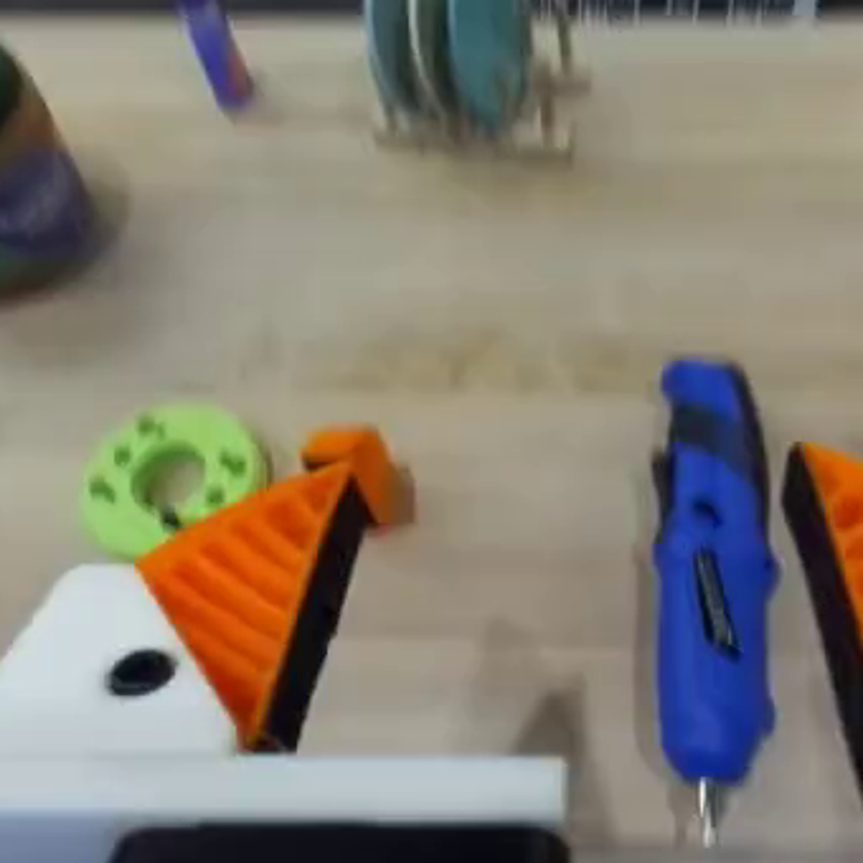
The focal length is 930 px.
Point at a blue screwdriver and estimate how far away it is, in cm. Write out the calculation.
Location: (711, 549)
Edges: (708, 360), (721, 799)
Span in the image = √((721 − 708)² + (799 − 360)²) = 439 px
Actual span ≈ 20.3 cm
Depth = focal length × actual span ÷ span in the image = 930 × 20.3 ÷ 439 = 43.0 cm
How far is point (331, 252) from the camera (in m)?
0.561
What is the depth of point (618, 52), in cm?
64.0
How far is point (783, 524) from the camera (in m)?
0.459
